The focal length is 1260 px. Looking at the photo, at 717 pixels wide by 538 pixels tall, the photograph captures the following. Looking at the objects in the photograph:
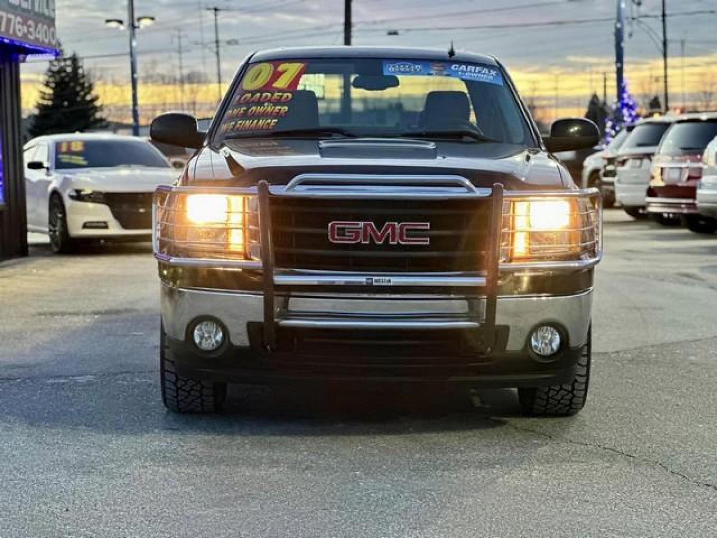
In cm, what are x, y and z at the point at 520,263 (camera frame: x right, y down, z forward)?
(68, -2, 529)

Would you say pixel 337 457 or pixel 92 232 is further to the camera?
pixel 92 232

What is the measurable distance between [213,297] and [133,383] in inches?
64.5

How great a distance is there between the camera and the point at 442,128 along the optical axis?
664cm

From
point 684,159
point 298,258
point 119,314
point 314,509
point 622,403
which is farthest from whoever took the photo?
point 684,159

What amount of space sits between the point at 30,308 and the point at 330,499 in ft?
20.9

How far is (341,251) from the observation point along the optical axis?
5258 mm

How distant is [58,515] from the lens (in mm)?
4336

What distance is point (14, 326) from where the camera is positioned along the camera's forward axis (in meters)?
9.17

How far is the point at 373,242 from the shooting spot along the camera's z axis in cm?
525

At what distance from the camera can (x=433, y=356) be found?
5.31 m

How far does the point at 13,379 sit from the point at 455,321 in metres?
2.90

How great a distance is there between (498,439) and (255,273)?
1293 millimetres

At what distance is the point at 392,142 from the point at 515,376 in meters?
1.38

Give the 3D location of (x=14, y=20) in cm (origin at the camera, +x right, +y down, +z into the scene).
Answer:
(-389, -281, 1420)

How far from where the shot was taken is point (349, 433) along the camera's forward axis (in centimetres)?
557

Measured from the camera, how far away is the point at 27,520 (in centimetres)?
427

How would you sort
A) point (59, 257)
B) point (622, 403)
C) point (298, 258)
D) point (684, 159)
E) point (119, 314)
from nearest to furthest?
point (298, 258) < point (622, 403) < point (119, 314) < point (59, 257) < point (684, 159)

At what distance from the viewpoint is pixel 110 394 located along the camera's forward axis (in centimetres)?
647

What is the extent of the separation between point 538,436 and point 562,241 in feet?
2.89

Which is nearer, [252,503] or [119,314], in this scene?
[252,503]

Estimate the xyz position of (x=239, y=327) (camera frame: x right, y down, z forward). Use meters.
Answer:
(-0.50, 0.25, 5.31)

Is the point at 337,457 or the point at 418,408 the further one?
the point at 418,408
